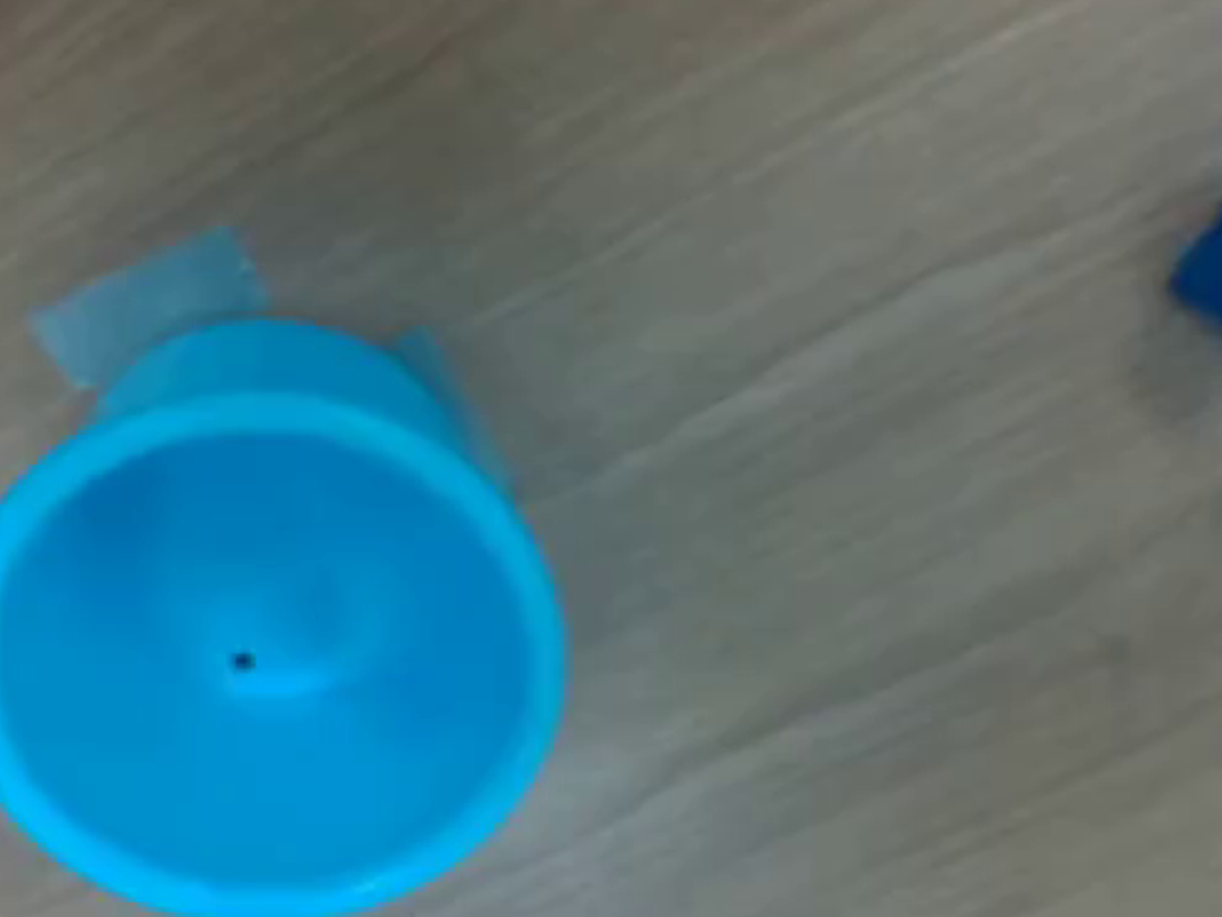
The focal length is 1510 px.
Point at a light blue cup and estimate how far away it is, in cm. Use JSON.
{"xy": [259, 634], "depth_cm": 32.2}
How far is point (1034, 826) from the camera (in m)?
0.366
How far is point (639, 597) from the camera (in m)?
0.333
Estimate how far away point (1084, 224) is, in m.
0.307
